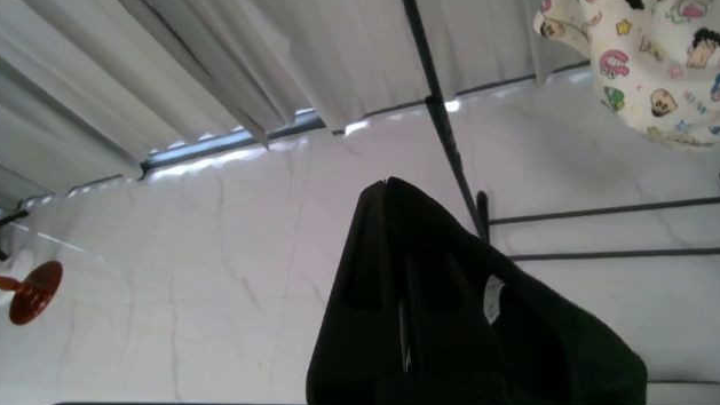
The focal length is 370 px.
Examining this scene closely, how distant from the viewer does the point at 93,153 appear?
2232 mm

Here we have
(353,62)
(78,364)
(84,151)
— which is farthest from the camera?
(84,151)

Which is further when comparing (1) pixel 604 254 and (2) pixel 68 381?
(2) pixel 68 381

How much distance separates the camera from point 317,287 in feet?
4.948

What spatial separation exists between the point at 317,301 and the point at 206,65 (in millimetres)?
1117

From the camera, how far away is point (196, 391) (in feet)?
4.866

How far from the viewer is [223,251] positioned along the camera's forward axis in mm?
1798

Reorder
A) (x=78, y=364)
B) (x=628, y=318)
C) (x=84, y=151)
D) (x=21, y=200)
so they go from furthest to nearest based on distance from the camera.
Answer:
(x=21, y=200)
(x=84, y=151)
(x=78, y=364)
(x=628, y=318)

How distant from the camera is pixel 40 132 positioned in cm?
207.0

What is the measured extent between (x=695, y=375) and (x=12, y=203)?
3.976m

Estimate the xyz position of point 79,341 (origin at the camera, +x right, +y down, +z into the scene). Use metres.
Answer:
(-1.454, 0.722, 1.885)

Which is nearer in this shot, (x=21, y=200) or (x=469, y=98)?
(x=469, y=98)

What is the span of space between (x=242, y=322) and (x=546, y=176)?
1343 millimetres

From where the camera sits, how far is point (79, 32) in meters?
1.570

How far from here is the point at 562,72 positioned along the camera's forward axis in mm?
1547

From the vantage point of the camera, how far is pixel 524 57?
1536 millimetres

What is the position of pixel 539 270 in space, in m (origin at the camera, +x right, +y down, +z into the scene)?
(0.591, 0.225, 1.224)

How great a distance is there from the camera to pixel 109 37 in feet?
5.185

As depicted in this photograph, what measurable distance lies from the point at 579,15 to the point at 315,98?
118.1 centimetres

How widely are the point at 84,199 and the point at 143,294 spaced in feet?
3.703

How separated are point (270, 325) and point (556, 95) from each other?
4.915ft

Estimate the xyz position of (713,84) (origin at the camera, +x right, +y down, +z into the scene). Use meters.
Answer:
(0.539, -0.181, 0.571)
